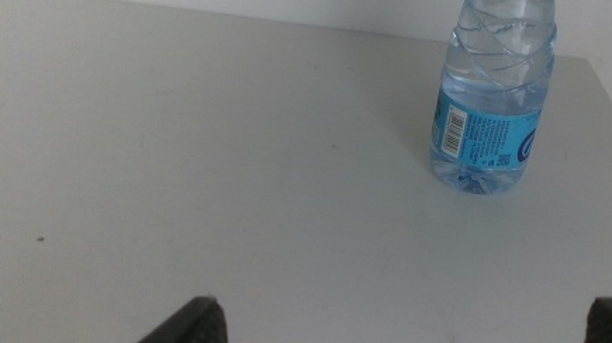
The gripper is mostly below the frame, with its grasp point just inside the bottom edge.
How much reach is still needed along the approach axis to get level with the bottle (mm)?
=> around 265 mm
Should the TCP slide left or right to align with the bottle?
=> right
